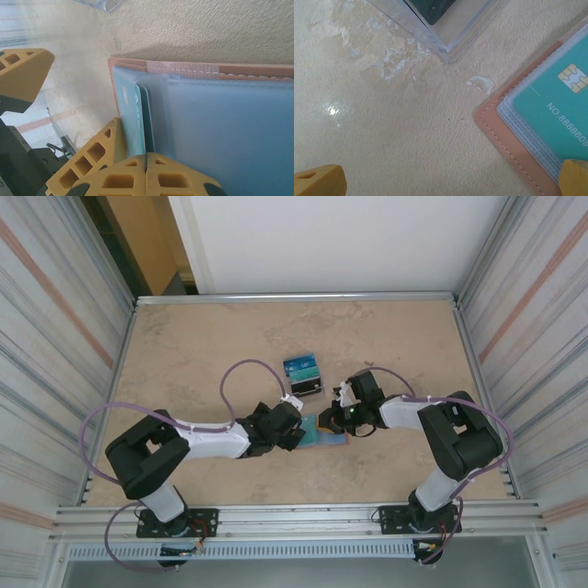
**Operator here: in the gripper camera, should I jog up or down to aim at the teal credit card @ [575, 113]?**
Move up in the image.

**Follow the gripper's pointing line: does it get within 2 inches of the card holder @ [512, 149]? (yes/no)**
yes

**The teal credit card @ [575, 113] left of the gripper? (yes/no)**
no

